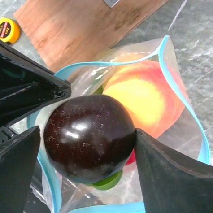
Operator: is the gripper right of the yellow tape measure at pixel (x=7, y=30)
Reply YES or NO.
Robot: YES
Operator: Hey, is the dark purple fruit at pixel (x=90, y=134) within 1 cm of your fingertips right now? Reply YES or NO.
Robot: NO
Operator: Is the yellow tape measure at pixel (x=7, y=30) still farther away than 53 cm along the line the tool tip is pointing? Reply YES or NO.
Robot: NO
